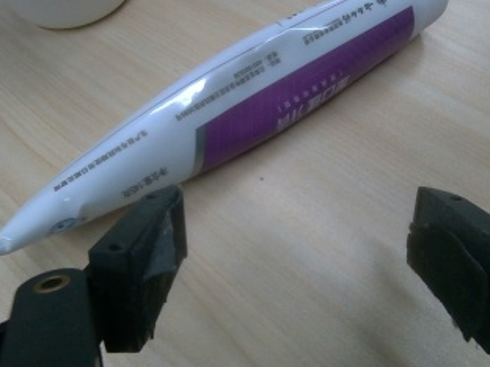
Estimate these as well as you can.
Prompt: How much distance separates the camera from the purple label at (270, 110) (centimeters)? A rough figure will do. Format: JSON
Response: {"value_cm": 13}

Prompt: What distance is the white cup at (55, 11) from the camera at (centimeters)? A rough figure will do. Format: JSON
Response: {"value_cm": 17}

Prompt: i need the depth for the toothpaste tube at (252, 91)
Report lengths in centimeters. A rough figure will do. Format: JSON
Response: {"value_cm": 13}

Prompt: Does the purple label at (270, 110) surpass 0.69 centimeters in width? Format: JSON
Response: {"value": true}

